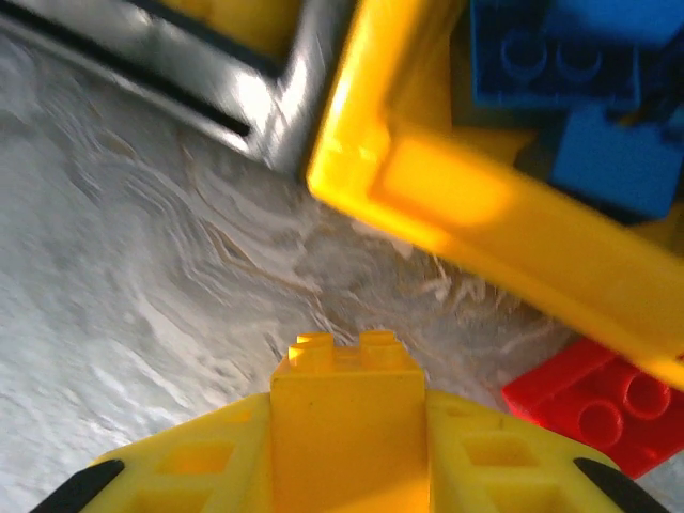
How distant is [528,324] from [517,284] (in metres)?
0.040

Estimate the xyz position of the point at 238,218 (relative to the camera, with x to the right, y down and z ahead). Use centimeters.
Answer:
(-3.4, -1.3, 13.7)

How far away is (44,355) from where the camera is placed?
0.436 ft

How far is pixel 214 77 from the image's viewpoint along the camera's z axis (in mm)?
98

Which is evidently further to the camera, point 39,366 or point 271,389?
point 39,366

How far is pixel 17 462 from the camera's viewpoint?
0.130 meters

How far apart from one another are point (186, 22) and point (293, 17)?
4.9cm

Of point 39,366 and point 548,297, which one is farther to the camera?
point 39,366

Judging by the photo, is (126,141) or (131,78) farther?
(126,141)

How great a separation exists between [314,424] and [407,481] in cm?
2.1

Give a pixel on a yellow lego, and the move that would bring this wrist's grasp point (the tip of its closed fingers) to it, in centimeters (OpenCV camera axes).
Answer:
(344, 390), offset (-0.1, -0.9, -1.1)

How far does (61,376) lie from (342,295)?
9.4cm

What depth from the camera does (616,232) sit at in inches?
3.64

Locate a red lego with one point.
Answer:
(599, 401)

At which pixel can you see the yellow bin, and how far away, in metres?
[481,203], 0.095 metres

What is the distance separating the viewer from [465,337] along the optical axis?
0.446 ft

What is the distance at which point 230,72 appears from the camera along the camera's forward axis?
3.76 inches

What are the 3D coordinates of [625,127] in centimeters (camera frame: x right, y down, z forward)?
(7.4, -3.4, 10.9)

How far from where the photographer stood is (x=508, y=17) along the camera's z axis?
11.6 centimetres

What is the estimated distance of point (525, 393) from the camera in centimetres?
12.6
